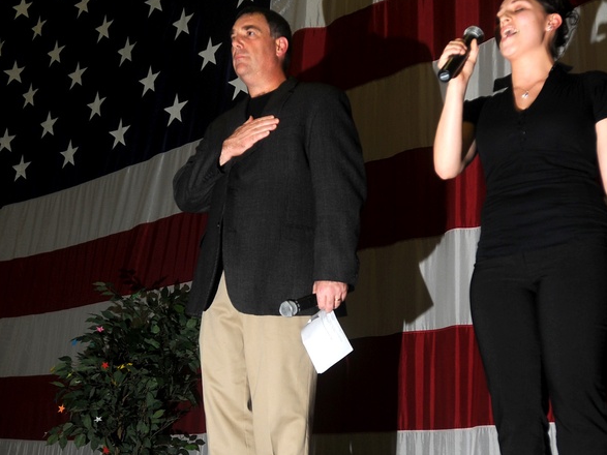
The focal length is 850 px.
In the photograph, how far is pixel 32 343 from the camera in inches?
175

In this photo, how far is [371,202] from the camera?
3093 millimetres

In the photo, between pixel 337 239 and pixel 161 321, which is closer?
pixel 337 239

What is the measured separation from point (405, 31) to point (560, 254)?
6.37ft

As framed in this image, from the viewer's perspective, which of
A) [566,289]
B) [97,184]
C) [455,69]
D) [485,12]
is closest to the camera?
[566,289]

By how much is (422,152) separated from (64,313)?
2187 mm

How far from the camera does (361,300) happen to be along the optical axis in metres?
3.03

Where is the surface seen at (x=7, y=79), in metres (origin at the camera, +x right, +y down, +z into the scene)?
(-1.75, -0.88, 5.17)

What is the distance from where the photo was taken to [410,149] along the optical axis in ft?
9.95

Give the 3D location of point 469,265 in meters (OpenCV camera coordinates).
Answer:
(0.55, 0.12, 2.75)

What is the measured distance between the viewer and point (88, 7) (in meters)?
4.75

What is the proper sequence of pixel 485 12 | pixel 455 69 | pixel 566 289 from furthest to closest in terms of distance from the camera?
1. pixel 485 12
2. pixel 455 69
3. pixel 566 289

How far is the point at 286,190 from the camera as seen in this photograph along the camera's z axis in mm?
1916

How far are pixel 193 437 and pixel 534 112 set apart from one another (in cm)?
221

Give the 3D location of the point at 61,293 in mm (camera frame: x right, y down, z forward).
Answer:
(-1227, 335, 4379)

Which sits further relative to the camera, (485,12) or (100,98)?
(100,98)

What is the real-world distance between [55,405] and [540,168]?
3.28m

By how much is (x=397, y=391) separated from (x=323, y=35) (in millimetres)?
1500

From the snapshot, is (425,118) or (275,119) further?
(425,118)

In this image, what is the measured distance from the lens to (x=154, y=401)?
314 centimetres

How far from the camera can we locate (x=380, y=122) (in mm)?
3176

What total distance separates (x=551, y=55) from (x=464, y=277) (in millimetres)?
1185

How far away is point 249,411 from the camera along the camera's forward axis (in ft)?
6.35
